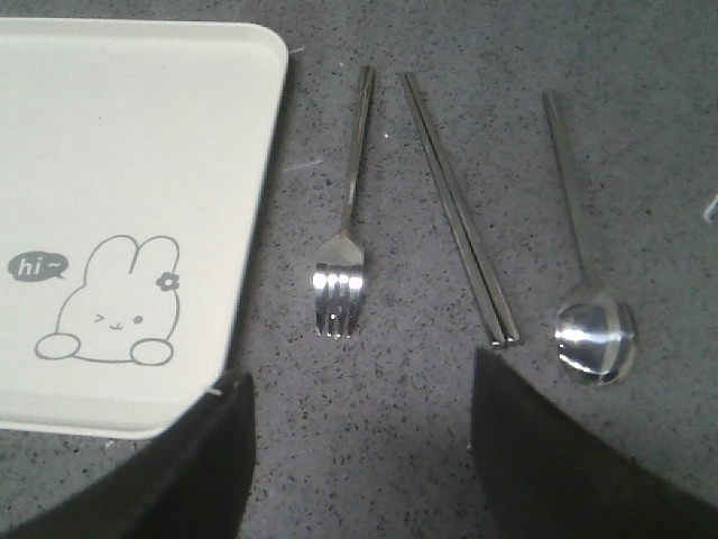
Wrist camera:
I want to know how far point [406, 498] is from point [644, 32]. Give it in mm. Answer in JSON.
Answer:
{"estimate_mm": 325}
Tell me the distance from the camera to point [644, 32]. Give it in mm. Answer in JSON.
Answer:
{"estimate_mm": 362}
what is the distance from camera to point [250, 137] minus the distance to point [578, 469]
Give it in mm. Answer in JSON.
Answer:
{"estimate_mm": 256}
What is the direct line distance between point [250, 137] and point [578, 469] (mm)? Answer in JSON.
Answer:
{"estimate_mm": 290}
What's the distance from my viewpoint to point [652, 143] (mm)? Answer in JSON.
Answer:
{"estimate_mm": 315}
In this picture, how far from the camera is point [160, 177] (mm)? Answer in JSON.
Answer:
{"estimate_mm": 318}
Depth-wise, which is further back, point [406, 498] or point [476, 266]? Answer in JSON.
Answer:
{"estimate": "point [476, 266]"}
